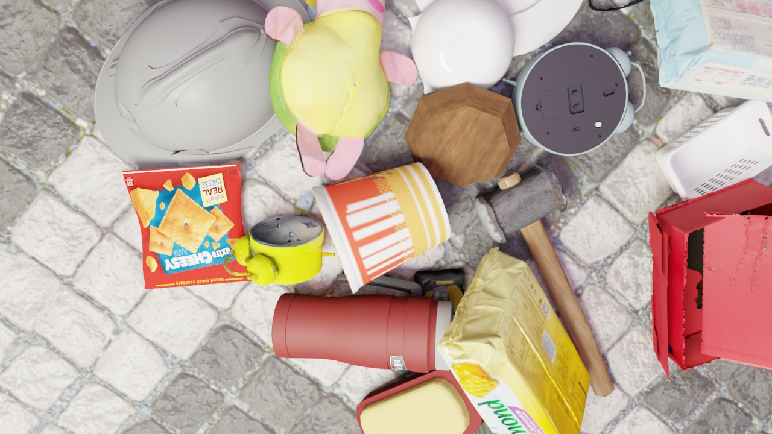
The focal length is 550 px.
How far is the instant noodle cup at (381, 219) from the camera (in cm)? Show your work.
Edges: (332, 243), (442, 199)
True size parallel to the image plane ≈ 13.2 cm
Size in pixels = √((442 − 332)² + (243 − 199)²) = 118 px
Distance from the camera = focal length × true size / size in pixels = 550 × 13.2 / 118 = 61.5 cm
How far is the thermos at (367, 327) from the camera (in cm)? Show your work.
Edges: (272, 319), (452, 319)
True size parallel to the image plane ≈ 20.9 cm
Size in pixels = 452 − 272 = 180 px
Distance from the camera = focal length × true size / size in pixels = 550 × 20.9 / 180 = 63.9 cm
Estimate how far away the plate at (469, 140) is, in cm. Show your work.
Edges: (405, 135), (520, 135)
True size parallel to the image plane ≈ 12.9 cm
Size in pixels = 520 − 405 = 115 px
Distance from the camera = focal length × true size / size in pixels = 550 × 12.9 / 115 = 61.7 cm
